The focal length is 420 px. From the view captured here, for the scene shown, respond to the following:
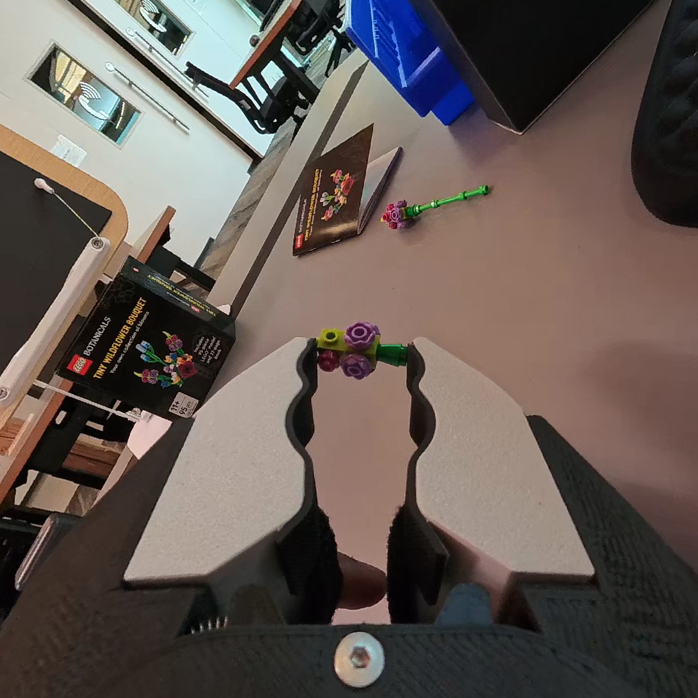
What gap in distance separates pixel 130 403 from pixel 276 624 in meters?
0.427

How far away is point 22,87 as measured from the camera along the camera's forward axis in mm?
3920

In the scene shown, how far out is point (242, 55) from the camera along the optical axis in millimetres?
5107

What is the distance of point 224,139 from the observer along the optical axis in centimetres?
496.2

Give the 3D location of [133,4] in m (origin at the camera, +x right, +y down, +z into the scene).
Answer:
(-2.116, -3.364, 4.437)

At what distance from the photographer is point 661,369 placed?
0.457 feet

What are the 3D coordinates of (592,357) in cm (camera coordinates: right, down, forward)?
(9.5, 0.5, 15.9)

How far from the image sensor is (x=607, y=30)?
0.242 meters

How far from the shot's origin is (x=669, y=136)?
6.40 inches

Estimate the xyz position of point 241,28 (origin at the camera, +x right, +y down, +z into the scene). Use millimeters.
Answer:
(-1228, -3647, 5104)

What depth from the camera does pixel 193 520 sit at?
70 millimetres

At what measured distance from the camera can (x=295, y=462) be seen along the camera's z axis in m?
0.080

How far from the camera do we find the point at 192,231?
4729mm

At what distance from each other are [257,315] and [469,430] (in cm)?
40.7

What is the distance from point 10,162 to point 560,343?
59.8 cm
